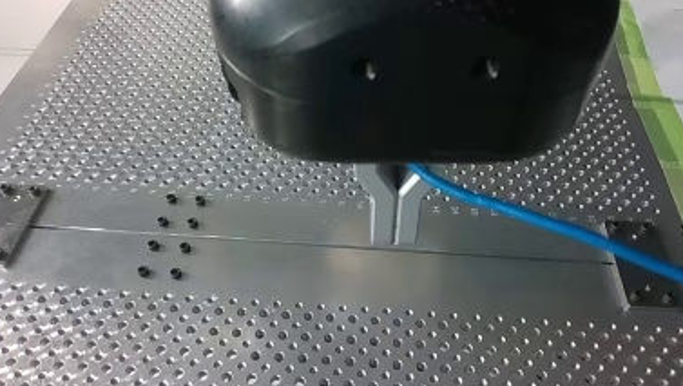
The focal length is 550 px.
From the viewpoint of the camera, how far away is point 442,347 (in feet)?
1.55

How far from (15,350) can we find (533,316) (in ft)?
1.47

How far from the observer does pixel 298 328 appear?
0.48 meters

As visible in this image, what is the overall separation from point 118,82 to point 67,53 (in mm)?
101

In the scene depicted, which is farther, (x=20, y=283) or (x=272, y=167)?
(x=272, y=167)

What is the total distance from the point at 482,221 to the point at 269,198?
22.4 centimetres

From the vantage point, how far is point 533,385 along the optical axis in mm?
449

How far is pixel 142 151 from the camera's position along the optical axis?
628 mm

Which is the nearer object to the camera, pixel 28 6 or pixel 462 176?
pixel 462 176

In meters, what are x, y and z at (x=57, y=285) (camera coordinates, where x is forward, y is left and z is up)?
(0.511, 0.260, -0.085)

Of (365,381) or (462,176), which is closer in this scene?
(365,381)

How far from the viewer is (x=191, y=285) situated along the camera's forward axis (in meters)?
0.51

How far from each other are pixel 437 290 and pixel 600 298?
0.492ft

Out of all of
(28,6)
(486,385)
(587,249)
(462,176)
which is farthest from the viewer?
(28,6)

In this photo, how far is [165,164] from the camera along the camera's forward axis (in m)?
0.61

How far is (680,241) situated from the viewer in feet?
1.78

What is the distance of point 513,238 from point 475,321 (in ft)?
0.35

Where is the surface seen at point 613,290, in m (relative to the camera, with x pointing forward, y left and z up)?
(0.507, -0.253, -0.091)

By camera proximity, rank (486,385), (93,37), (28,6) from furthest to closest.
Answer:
1. (28,6)
2. (93,37)
3. (486,385)

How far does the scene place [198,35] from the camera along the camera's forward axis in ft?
2.56

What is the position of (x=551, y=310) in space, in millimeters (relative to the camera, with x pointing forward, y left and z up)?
(494, -190, -107)

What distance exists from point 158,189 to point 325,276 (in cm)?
21.0

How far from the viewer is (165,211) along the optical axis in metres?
0.57
